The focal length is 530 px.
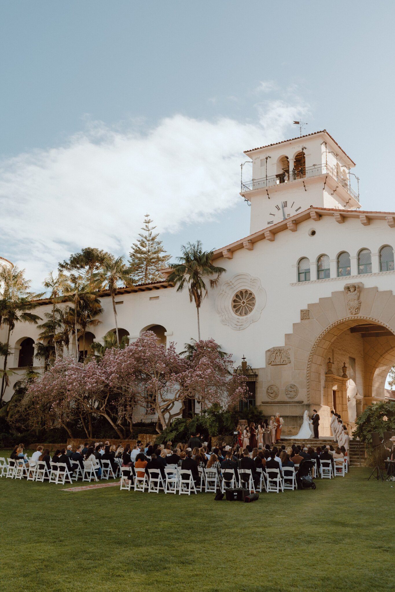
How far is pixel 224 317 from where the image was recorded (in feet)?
95.1

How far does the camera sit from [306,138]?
123ft

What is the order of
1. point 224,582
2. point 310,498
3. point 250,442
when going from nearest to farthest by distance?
point 224,582, point 310,498, point 250,442

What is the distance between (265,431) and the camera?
22797 mm

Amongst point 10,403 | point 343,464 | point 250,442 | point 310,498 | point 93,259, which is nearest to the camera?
point 310,498

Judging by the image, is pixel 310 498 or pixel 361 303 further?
pixel 361 303

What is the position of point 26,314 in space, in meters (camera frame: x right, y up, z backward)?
(-11.68, -1.24, -36.31)

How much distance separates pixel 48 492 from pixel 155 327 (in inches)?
809

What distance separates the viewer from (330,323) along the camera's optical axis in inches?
999

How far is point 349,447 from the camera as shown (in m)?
21.6

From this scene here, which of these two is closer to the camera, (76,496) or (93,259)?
(76,496)

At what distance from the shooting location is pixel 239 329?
92.7 ft

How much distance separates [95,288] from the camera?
34031mm

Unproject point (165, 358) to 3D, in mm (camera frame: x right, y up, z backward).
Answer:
(-1573, -3027, -25812)

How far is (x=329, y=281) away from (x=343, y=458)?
9971 mm

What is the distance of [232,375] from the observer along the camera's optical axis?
26547 millimetres

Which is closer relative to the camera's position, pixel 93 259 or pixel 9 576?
pixel 9 576

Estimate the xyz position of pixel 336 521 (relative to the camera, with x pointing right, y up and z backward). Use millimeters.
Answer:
(2541, -4115, -9688)

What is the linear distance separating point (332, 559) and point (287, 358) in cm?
1942

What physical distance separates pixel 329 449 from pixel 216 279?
12.1m

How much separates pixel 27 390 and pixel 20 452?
1150 cm

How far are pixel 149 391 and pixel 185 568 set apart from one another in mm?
19036

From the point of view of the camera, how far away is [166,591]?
5914mm
